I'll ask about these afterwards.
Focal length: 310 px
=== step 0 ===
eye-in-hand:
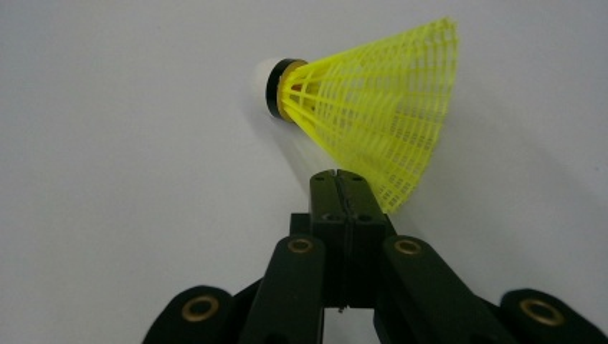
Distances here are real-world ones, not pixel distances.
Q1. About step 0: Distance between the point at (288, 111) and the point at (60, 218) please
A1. About 4.6 inches

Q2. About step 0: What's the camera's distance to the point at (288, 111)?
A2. About 5.3 inches

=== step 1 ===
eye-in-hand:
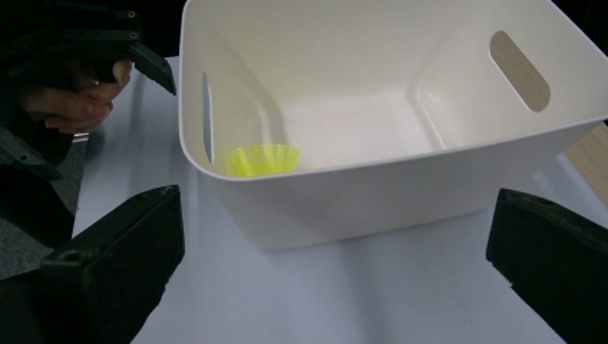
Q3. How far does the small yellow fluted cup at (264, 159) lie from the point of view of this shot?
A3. About 10.3 inches

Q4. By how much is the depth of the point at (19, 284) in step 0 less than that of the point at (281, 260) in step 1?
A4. 5.6 inches

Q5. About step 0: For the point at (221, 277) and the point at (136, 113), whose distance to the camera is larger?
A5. The point at (136, 113)

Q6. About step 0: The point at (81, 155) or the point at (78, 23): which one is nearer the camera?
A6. The point at (81, 155)

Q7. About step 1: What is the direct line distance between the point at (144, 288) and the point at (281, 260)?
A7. About 8.4 inches

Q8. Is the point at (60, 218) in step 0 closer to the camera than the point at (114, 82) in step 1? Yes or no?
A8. Yes

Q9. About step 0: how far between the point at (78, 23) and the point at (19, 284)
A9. About 5.9 inches

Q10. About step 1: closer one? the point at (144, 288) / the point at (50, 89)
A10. The point at (144, 288)

